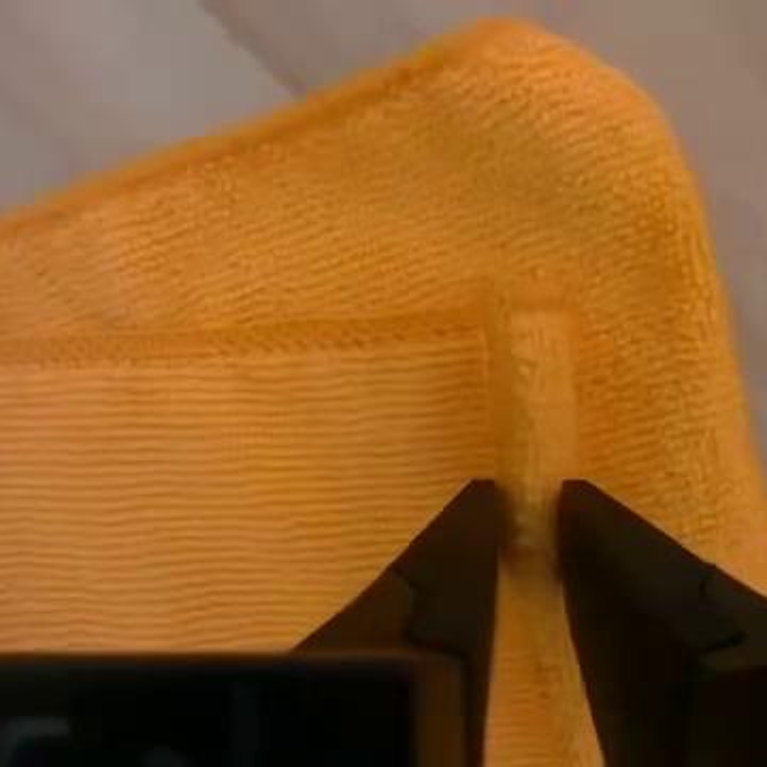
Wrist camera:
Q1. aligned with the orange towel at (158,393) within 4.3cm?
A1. no

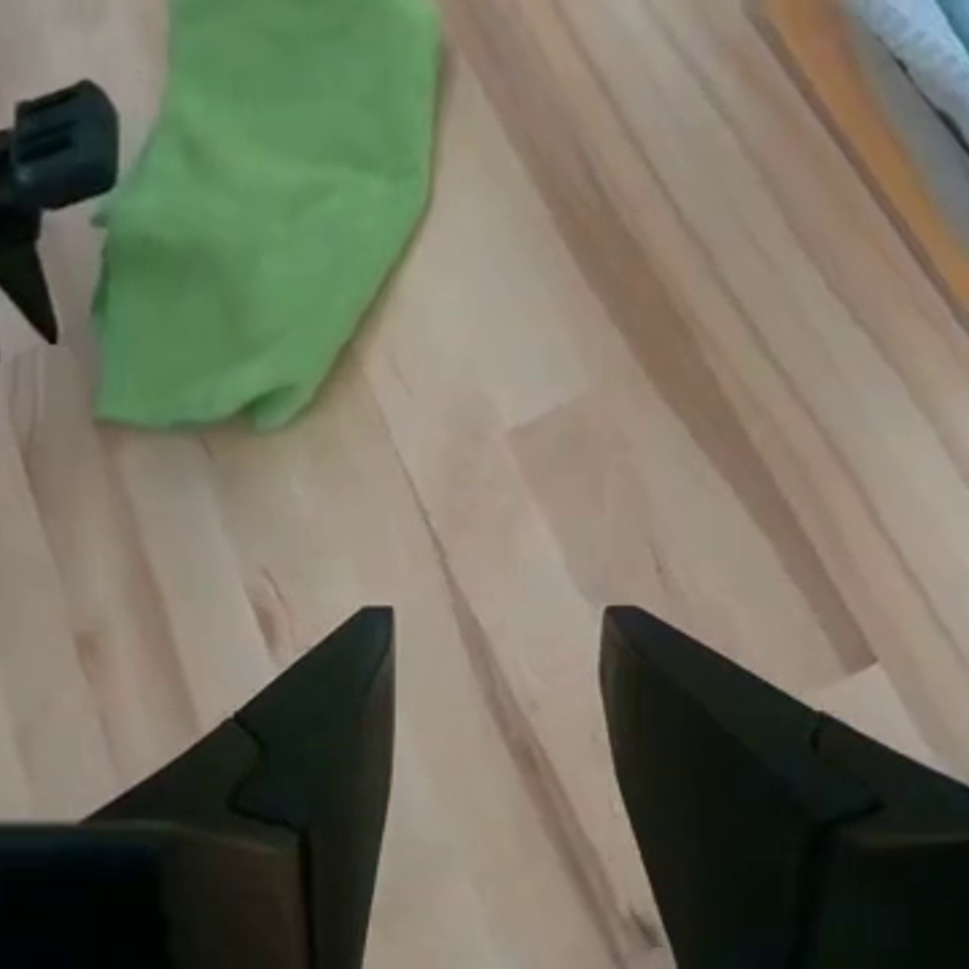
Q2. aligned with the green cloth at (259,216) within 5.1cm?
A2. no

